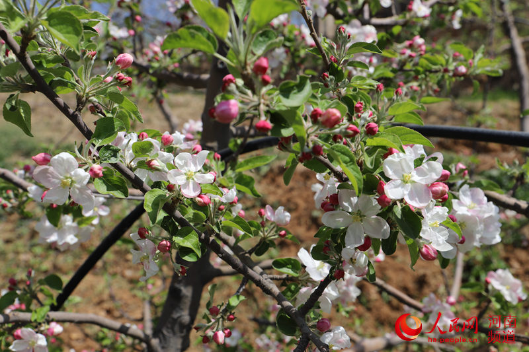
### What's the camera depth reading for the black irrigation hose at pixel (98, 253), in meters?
~0.437 meters

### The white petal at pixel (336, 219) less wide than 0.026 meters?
Yes

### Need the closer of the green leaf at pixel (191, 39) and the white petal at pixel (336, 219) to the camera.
The green leaf

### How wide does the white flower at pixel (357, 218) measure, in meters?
~0.040 meters

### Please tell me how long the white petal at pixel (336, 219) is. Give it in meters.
~0.019 meters

